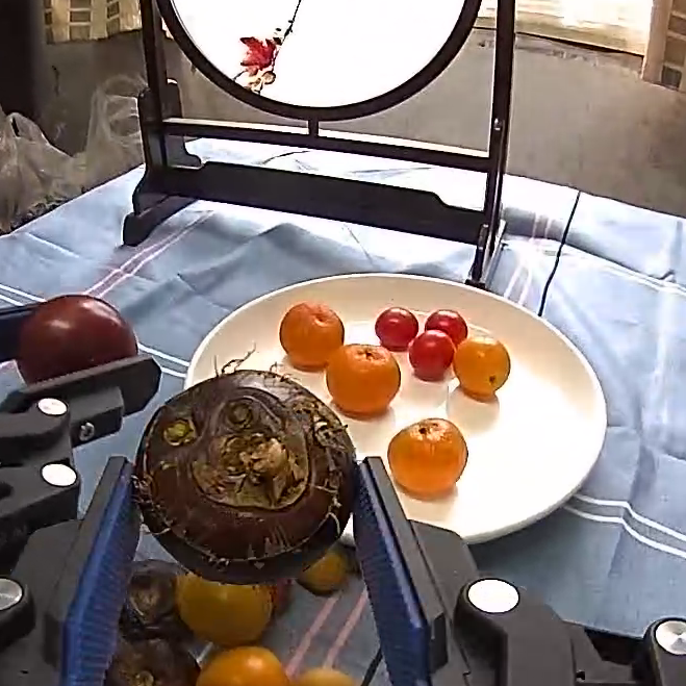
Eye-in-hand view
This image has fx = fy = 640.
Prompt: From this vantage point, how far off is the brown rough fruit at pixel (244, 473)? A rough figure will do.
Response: 4 in.

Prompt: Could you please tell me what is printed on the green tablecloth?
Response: The tablecloth is actually blue, with white and pink stripes on it.

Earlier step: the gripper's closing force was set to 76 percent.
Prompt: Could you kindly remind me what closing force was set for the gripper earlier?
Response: 76 percent.

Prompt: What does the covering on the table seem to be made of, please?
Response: Fabric, it seems.

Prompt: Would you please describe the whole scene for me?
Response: A gripper with blue-lined jaws is holding a round, dark brown item with a rough top above a table covered in a striped blue cloth. Behind it is a white plate with orange and red round produce, and more produce lies beneath the gripper. A dark-framed stand with a round panel is at the back of the table.

